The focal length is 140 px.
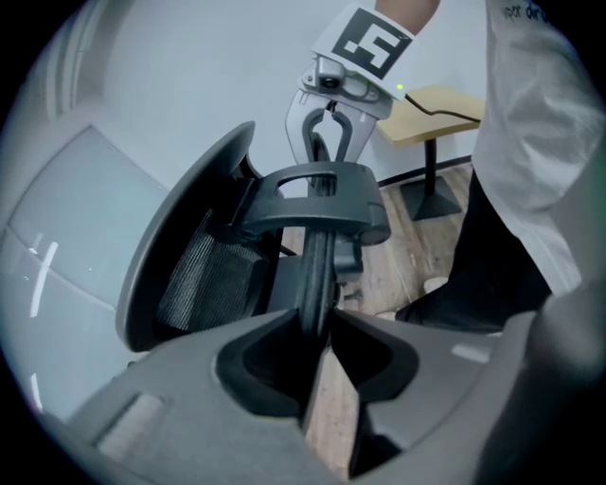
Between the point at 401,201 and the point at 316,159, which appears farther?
the point at 401,201

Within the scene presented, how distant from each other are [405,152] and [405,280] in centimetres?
106.2

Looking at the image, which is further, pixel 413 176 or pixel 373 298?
pixel 413 176

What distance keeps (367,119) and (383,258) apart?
104.8 cm

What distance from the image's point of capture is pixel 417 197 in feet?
3.308

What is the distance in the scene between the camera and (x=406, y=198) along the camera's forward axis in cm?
107.1

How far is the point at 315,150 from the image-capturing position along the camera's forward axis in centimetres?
16.5

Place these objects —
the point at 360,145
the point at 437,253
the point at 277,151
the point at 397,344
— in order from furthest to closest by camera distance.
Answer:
the point at 277,151 → the point at 437,253 → the point at 360,145 → the point at 397,344

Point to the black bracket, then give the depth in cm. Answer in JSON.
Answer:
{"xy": [320, 205], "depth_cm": 10.2}

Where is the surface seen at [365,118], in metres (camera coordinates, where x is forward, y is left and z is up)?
(0.126, -0.069, 0.142)

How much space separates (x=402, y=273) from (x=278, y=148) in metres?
1.316

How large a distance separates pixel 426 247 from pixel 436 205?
374 millimetres

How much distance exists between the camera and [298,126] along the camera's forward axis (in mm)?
137

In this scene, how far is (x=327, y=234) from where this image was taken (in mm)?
105

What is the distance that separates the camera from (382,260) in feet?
3.260

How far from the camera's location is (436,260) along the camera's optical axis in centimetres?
77.3

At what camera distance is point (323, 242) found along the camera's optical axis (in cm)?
10.4

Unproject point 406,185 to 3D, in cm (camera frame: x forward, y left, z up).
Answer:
(112.0, -94.6, 53.5)
